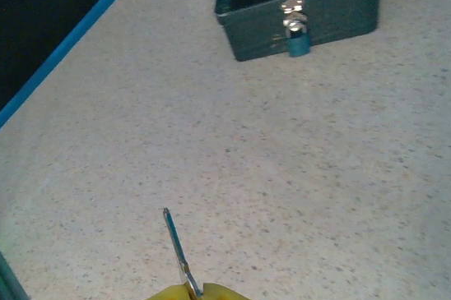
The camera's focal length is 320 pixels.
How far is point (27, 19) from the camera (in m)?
0.64
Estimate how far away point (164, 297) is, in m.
0.08
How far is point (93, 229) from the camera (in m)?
0.40
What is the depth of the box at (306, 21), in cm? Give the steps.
Physical size ≈ 17.3 cm
Endpoints: (219, 21), (377, 21)
Apparent size = 377 - 219 = 158 px
Depth = focal length × physical size / apparent size = 320 × 17.3 / 158 = 35.0 cm
